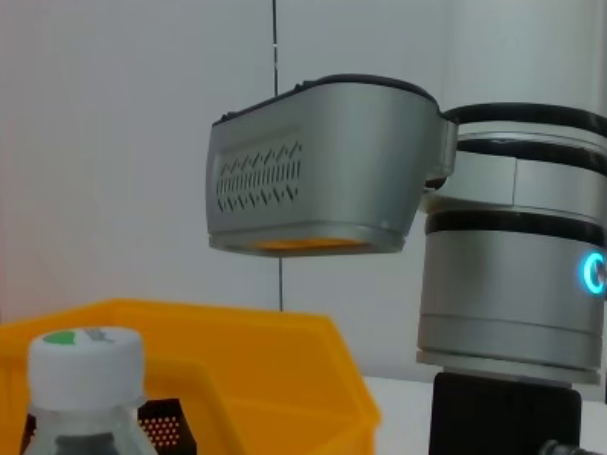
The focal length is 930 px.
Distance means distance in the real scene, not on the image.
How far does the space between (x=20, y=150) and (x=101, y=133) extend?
0.091 m

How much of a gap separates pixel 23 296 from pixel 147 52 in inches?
9.50

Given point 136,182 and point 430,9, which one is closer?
point 136,182

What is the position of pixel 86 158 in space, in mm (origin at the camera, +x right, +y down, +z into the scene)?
(-166, -53, 701)

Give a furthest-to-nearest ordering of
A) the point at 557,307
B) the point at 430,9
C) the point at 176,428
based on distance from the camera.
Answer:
the point at 430,9 → the point at 176,428 → the point at 557,307

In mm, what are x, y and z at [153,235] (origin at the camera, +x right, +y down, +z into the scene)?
(-127, 7, 783)

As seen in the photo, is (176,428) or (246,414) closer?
(176,428)

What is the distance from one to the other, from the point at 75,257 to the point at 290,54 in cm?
37.2

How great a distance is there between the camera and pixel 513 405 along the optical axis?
1.065 feet

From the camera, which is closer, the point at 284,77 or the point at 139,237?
the point at 139,237

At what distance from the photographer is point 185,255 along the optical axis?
0.830 meters

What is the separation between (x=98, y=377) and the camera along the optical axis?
0.247 m

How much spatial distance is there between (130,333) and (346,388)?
0.340 metres

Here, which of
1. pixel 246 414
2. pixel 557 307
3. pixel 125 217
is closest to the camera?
pixel 557 307

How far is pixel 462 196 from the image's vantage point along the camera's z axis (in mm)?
331

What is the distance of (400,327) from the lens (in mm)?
937

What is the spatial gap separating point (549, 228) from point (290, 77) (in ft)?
2.186

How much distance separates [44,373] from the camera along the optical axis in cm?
24.8

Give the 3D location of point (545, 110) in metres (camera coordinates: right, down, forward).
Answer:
(0.085, -0.041, 0.330)

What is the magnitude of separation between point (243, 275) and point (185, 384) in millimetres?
441

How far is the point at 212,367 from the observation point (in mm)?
632

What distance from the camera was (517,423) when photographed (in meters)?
0.324

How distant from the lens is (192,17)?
2.736 feet
